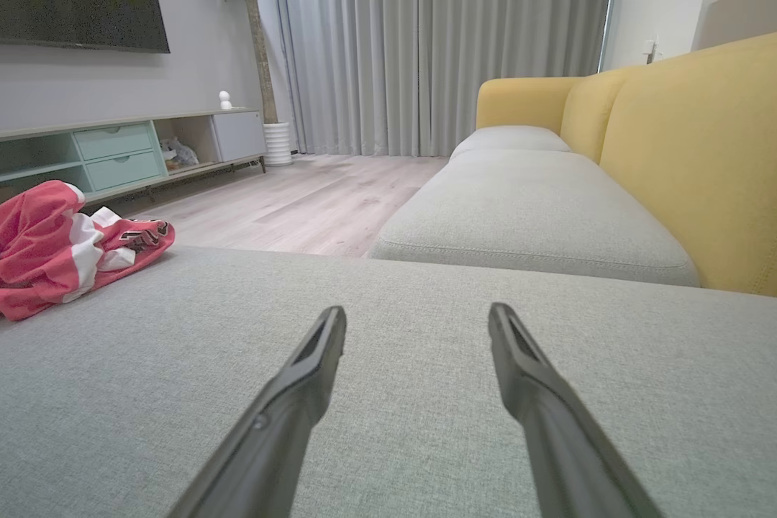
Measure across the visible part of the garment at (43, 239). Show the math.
Physical span: about 12.3 cm
Endpoints: (22, 192), (71, 301)
Span in the image = sqrt((71 - 22)^2 + (301 - 192)^2) = 120 px
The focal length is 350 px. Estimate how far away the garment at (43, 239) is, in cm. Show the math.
Distance from the camera = focal length * physical span / span in the image = 350 * 12.3 / 120 = 35.9 cm
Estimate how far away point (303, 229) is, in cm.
171.9
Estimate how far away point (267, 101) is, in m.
3.116
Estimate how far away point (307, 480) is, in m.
0.188
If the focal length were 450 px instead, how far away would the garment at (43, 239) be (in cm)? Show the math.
Distance from the camera = focal length * physical span / span in the image = 450 * 12.3 / 120 = 46.1 cm
